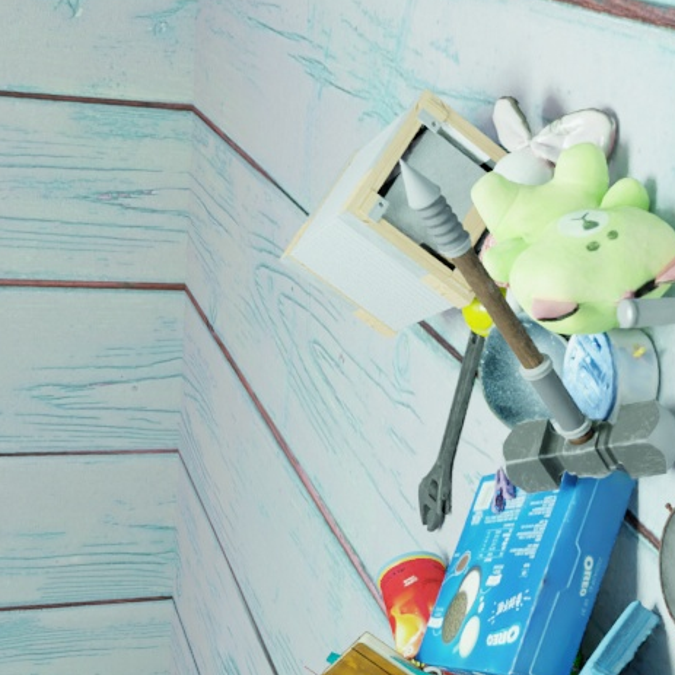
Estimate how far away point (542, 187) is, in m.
1.151
